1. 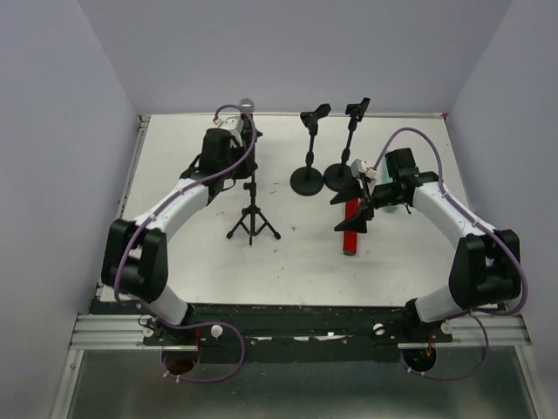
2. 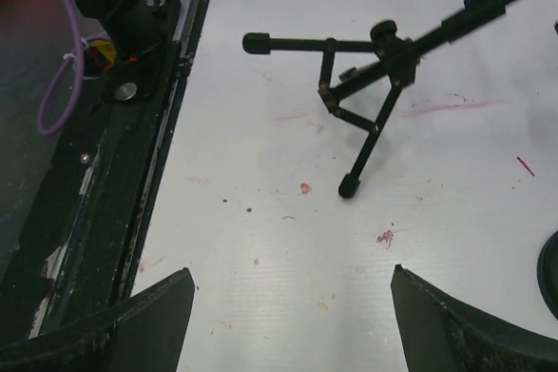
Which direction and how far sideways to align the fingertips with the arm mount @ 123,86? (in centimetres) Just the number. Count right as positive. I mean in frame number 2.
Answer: -22.3
